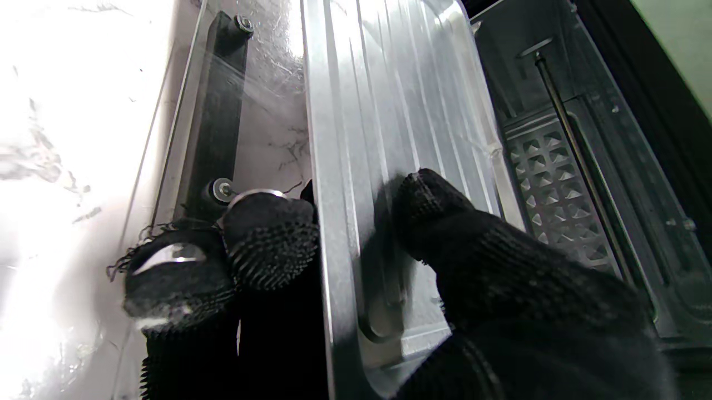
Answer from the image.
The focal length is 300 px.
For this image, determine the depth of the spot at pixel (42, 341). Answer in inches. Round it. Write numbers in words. four inches
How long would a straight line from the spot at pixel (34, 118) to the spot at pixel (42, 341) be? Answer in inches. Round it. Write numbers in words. three inches
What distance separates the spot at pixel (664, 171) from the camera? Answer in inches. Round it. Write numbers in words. five inches
